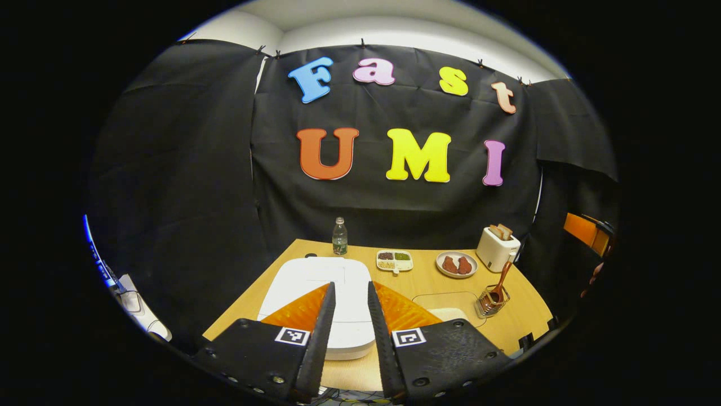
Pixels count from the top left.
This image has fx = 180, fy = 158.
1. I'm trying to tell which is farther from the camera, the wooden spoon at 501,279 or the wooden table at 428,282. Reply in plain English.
Of the wooden spoon at 501,279 and the wooden table at 428,282, the camera is farther from the wooden table.
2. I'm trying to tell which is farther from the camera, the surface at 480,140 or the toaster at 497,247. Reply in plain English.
Of the surface at 480,140 and the toaster at 497,247, the camera is farther from the surface at 480,140.
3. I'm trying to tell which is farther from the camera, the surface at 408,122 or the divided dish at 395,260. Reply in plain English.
Of the surface at 408,122 and the divided dish at 395,260, the camera is farther from the surface at 408,122.
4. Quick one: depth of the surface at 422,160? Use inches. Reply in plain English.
The camera sees the surface at 422,160 at a depth of 32.6 inches.
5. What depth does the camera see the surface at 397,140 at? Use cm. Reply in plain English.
The range from the camera to the surface at 397,140 is 81.0 centimetres.
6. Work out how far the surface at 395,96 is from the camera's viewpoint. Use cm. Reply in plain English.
The camera is separated from the surface at 395,96 by 74.0 centimetres.
